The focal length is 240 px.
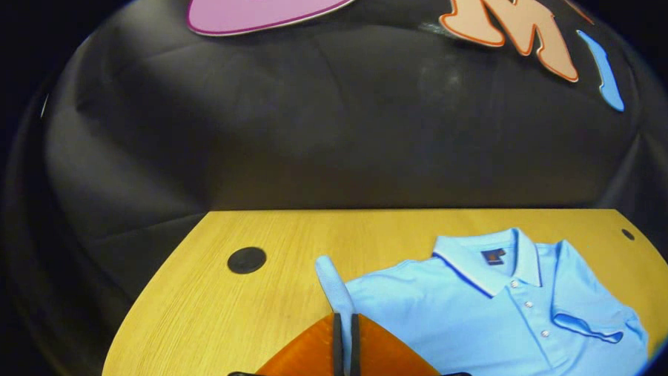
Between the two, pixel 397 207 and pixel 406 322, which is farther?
pixel 397 207

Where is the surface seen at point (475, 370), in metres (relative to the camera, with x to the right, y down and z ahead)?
(0.113, 0.161, 0.108)

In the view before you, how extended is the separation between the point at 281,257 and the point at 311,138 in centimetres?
19.2

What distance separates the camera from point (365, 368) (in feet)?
0.221

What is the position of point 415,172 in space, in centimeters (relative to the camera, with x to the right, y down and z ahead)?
(12.5, -3.0, 35.2)

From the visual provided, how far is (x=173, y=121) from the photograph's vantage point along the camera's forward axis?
30.7cm

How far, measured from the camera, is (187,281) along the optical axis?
245 mm

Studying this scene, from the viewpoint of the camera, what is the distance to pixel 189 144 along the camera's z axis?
0.332 m

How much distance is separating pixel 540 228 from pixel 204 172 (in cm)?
60.6

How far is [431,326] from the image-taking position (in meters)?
0.169

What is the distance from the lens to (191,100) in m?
0.295

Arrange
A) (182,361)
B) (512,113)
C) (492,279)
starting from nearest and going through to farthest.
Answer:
(182,361), (492,279), (512,113)

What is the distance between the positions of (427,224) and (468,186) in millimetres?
105

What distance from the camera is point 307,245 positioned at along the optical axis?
31.9 cm

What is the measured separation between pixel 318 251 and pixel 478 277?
20.9 cm

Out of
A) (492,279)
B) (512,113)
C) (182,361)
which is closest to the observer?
(182,361)

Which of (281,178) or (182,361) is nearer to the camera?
(182,361)

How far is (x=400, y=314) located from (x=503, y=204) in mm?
335

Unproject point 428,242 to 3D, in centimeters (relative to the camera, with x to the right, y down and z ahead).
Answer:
(13.5, 8.5, 30.9)

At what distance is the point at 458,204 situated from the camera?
0.376 metres

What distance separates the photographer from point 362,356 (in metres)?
0.078

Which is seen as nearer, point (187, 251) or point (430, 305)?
point (430, 305)

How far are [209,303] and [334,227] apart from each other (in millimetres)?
222
